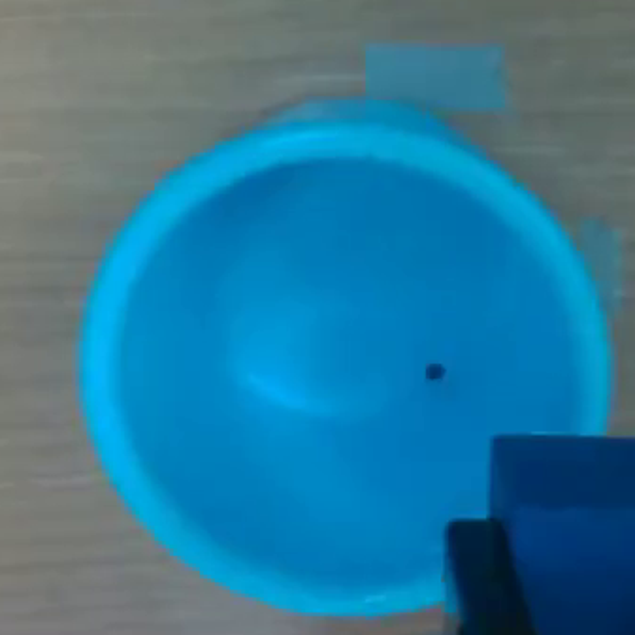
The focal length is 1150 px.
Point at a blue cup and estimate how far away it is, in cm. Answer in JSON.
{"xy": [338, 302], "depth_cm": 28.5}
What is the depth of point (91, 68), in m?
0.28
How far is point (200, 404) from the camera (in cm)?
25.5
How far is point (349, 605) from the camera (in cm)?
22.4
